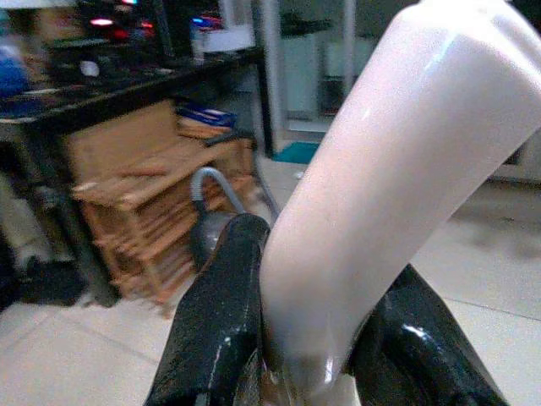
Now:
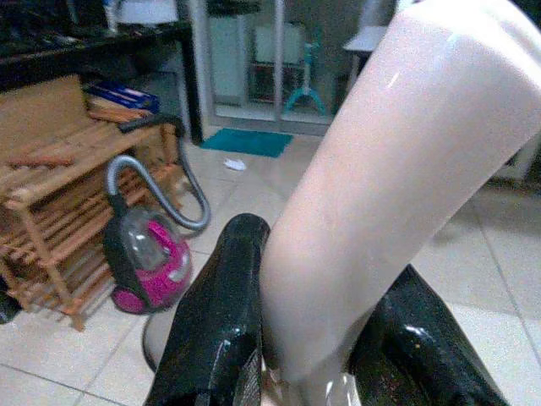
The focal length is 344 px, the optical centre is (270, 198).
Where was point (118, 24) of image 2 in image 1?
[204, 54]
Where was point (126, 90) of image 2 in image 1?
[209, 111]
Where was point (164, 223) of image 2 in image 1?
hidden
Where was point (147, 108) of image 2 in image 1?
[227, 125]
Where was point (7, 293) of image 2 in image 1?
[111, 282]
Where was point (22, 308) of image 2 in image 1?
[123, 296]
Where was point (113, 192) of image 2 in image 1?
[199, 198]
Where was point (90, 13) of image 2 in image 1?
[182, 47]
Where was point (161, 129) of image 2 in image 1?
[238, 144]
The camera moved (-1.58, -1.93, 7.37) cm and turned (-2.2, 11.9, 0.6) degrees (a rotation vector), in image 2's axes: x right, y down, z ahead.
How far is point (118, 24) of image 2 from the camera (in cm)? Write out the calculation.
Same point in image 1: (204, 54)
Lens distortion: small
With the camera's turn undone = (204, 54) rotated by (2.2, -11.9, -0.6) degrees = (122, 29)
Disparity in y = 29 - 24 = 5 px, too small to triangulate
Depth ≈ 130.9 cm
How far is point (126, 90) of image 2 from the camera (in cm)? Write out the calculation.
Same point in image 1: (209, 111)
Lens distortion: small
With the camera's turn undone = (209, 111) rotated by (2.2, -11.9, -0.6) degrees = (129, 92)
Disparity in x = 129 - 126 = 3 px, too small to triangulate
Depth ≈ 130.3 cm
